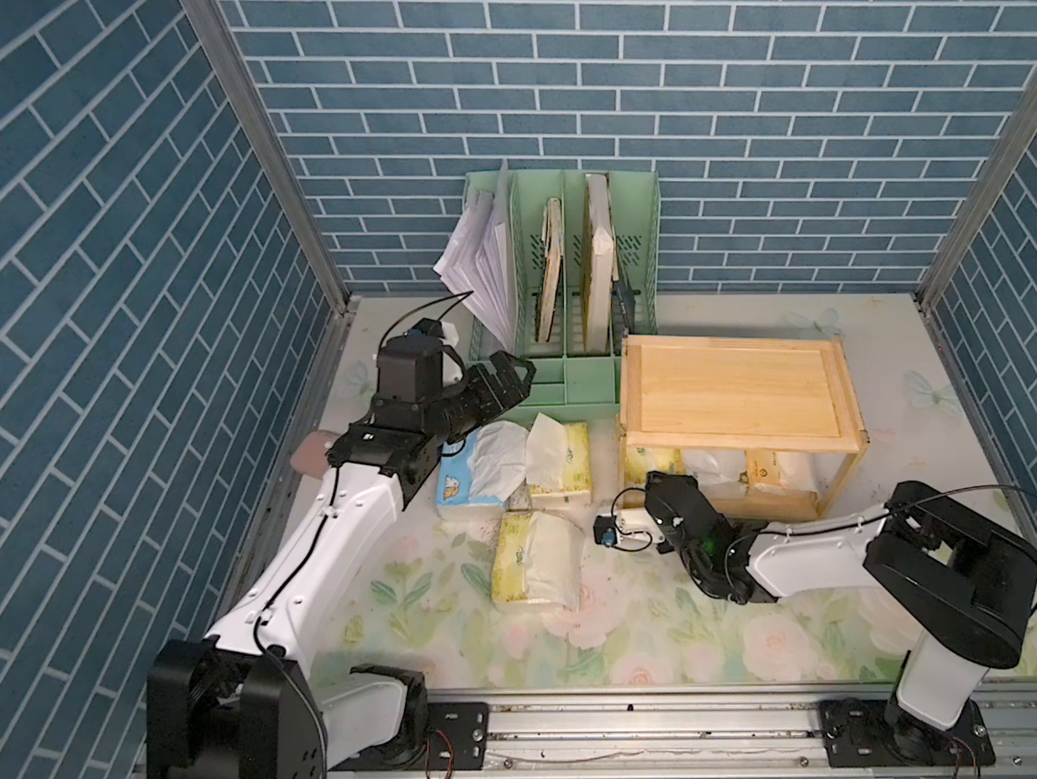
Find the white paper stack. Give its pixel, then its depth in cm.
(476, 260), 92.3 cm
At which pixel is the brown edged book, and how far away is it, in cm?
(554, 260), 101.1 cm
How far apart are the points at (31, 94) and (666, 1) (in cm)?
72.2
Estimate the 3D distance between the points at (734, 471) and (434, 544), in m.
0.455
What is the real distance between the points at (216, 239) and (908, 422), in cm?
112.7
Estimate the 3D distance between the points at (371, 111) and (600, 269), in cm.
43.8
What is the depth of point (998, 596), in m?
0.477
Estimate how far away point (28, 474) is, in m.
0.596
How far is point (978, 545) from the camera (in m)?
0.497
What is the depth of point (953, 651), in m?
0.498
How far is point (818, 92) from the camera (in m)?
0.953
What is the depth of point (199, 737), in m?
0.421
